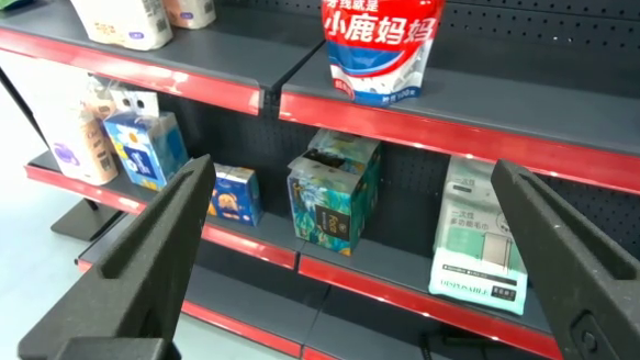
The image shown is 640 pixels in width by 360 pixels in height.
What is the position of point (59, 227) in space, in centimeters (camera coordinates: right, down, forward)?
(-95.7, 17.7, 134.4)

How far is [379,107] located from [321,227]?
1.081 ft

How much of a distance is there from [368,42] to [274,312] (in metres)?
0.814

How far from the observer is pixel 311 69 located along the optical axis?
54.7cm

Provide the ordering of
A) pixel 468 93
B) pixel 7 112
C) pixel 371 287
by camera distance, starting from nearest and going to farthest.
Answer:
pixel 468 93, pixel 371 287, pixel 7 112

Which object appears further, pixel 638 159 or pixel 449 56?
pixel 449 56

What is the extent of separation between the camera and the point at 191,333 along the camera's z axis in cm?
109.9

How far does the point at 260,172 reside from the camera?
914mm

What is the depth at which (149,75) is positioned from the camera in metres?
0.579

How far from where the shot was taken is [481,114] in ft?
1.489

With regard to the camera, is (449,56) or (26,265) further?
(26,265)

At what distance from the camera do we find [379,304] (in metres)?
1.044

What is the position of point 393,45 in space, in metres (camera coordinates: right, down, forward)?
(0.089, -0.160, 0.431)

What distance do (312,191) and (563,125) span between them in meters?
0.406

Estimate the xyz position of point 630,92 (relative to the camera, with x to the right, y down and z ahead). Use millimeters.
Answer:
(438, -123, 496)

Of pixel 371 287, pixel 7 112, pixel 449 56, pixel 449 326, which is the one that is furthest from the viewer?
pixel 7 112

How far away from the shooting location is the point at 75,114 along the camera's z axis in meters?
0.806

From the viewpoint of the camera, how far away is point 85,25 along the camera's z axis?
609mm

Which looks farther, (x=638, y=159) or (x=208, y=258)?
(x=208, y=258)

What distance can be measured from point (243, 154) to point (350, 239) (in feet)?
1.335

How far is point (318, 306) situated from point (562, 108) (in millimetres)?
798

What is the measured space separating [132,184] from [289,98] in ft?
1.931

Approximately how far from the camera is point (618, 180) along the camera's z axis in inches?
15.91
